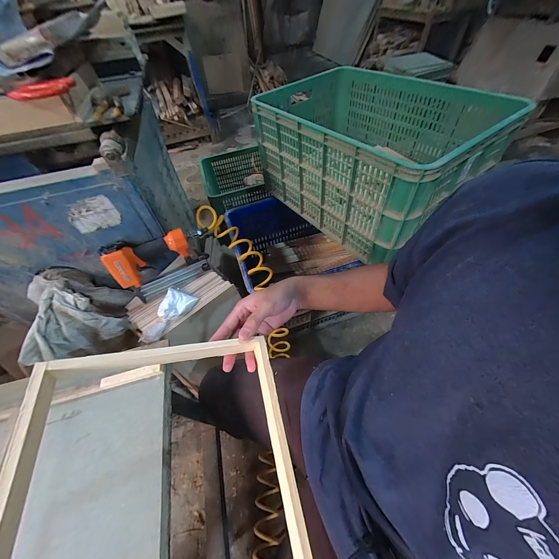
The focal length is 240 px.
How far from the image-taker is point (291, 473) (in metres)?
0.25

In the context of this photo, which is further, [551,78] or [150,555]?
[551,78]

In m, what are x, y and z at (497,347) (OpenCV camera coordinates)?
(0.169, 0.053, 0.185)

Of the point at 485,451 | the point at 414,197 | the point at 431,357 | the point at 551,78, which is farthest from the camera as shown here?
the point at 551,78

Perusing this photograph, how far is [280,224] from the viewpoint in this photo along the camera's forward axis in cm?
102.9

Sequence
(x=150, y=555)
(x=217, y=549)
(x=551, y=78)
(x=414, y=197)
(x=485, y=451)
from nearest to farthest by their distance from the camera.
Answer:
(x=485, y=451) → (x=150, y=555) → (x=414, y=197) → (x=217, y=549) → (x=551, y=78)

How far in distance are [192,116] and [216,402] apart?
215.1cm

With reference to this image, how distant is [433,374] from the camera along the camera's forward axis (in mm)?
226

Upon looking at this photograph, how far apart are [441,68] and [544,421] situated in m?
2.11

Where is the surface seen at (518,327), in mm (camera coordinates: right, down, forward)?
(177, 36, 176)

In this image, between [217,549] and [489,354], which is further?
[217,549]

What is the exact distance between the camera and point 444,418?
0.729ft

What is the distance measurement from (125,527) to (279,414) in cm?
28.8

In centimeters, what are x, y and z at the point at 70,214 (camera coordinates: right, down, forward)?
(-46.0, -14.3, 52.4)

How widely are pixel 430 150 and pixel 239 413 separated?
0.92 metres

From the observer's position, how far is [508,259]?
0.19 meters

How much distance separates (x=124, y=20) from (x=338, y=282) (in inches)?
41.04

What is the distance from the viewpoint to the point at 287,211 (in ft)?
3.14

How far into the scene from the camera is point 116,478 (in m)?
0.36

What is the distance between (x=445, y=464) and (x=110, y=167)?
0.69 meters

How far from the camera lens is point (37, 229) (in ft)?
1.72

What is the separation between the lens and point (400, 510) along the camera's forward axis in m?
0.26

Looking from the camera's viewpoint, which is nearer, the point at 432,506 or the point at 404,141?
the point at 432,506
